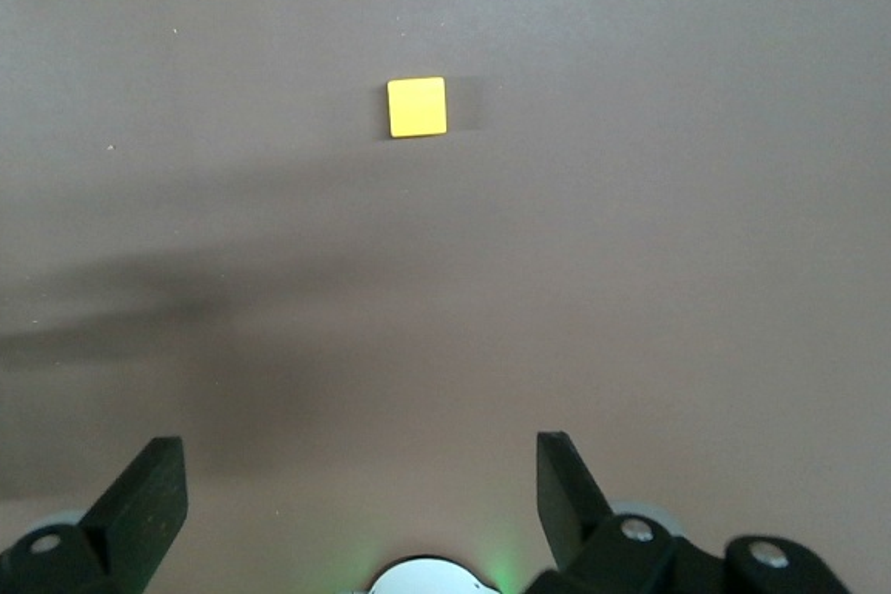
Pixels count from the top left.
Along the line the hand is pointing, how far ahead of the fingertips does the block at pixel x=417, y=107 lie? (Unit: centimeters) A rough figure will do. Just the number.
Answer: 40
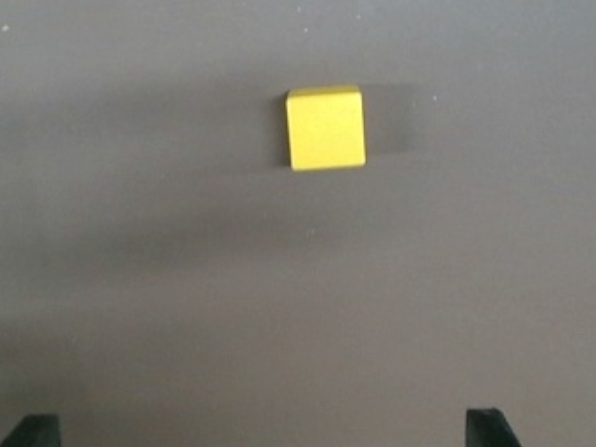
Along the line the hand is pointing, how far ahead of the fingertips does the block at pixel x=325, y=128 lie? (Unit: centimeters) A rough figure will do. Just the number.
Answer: 31
